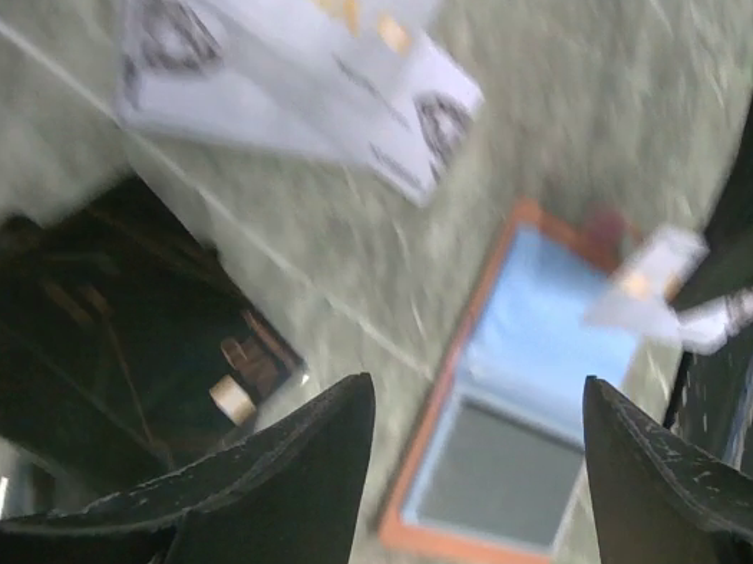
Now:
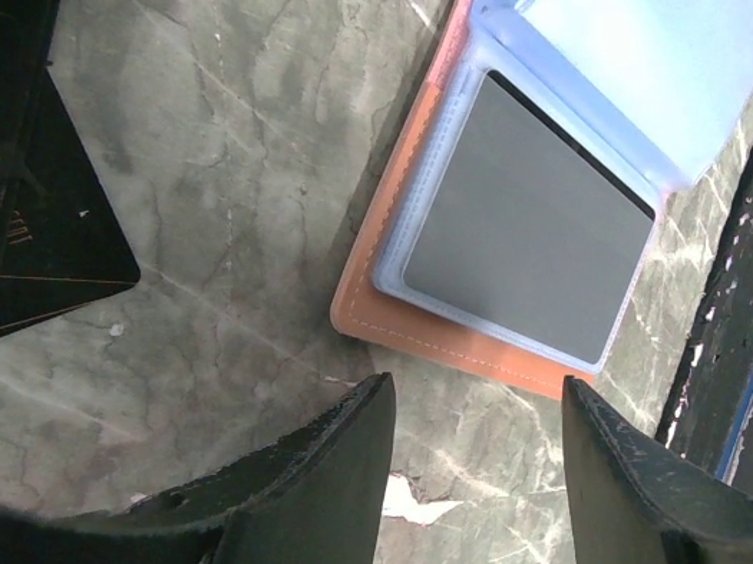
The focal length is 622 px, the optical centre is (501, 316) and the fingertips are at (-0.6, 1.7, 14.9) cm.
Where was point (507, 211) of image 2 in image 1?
[482, 469]
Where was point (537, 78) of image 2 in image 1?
[499, 396]
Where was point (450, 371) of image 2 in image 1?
[451, 558]
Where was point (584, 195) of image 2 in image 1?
[533, 451]
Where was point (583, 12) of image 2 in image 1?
[530, 353]
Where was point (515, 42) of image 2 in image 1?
[485, 377]
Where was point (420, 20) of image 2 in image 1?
[428, 375]
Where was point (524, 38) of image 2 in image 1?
[491, 374]
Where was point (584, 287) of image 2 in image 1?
[538, 501]
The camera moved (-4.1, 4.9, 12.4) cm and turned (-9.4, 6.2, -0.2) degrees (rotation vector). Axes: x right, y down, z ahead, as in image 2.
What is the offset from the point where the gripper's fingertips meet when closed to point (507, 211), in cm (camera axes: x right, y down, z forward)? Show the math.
Match in image 1: (482, 469)
Lens distortion: small
Corrected for the turn = (482, 469) rotated by (9.4, -6.2, 0.2) degrees = (415, 365)
Parallax in y = 365 - 211 = 154 px
Pixels from centre = 365 - 316 = 49 px
Depth = (focal length * move down - pixels from centre * move ahead) / parallax = (622 * 4.9 - 49 * 12.4) / 154 = (3047.8 - 607.6) / 154 = 2440.2 / 154 = 15.8 cm
Right of the camera = (x - centre x) * depth / focal length = (507 - 501) * 15.8 / 622 = 0.2 cm
Down from the camera = (y - centre y) * depth / focal length = (211 - 316) * 15.8 / 622 = -2.7 cm
From the fingertips = (right, down, depth) - fingertips = (0.2, -2.7, 15.8) - (-0.6, 1.7, 14.9) = (0.8, -4.4, 0.9) cm
If I closed now, would that point be between the fingertips? no
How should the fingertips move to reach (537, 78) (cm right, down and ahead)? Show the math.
Match in image 1: (499, 396)
Lens distortion: small
Corrected for the turn = (499, 396) rotated by (9.4, -6.2, 0.2) degrees = (431, 293)
Parallax in y = 293 - 78 = 215 px
Pixels from centre = 293 - 316 = -23 px
Depth = (focal length * move down - pixels from centre * move ahead) / parallax = (622 * 4.9 - (-23) * 12.4) / 215 = (3047.8 - (-285.2)) / 215 = 3333 / 215 = 15.5 cm
Right of the camera = (x - centre x) * depth / focal length = (537 - 501) * 15.5 / 622 = 0.9 cm
Down from the camera = (y - centre y) * depth / focal length = (78 - 316) * 15.5 / 622 = -5.9 cm
From the fingertips = (right, down, depth) - fingertips = (0.9, -5.9, 15.5) - (-0.6, 1.7, 14.9) = (1.5, -7.6, 0.6) cm
If I closed now, would that point be between the fingertips? no
